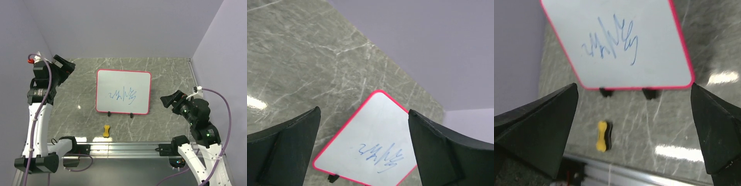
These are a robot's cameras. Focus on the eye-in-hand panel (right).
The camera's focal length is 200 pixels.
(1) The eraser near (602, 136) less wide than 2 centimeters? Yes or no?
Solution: No
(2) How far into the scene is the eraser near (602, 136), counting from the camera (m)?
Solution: 0.508
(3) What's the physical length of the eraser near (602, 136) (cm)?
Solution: 7.6
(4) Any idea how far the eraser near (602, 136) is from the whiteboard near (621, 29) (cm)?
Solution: 28.2
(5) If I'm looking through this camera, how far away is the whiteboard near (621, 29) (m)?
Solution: 0.397
